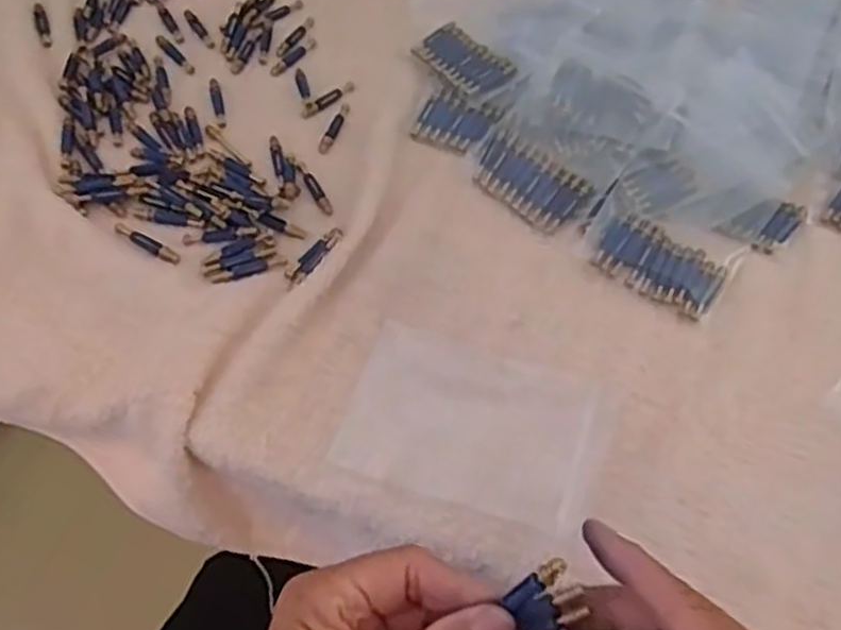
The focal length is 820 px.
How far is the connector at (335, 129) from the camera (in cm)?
48.9
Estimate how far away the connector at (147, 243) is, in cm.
43.0
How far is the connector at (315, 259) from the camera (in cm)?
42.9
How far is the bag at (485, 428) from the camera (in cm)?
37.9
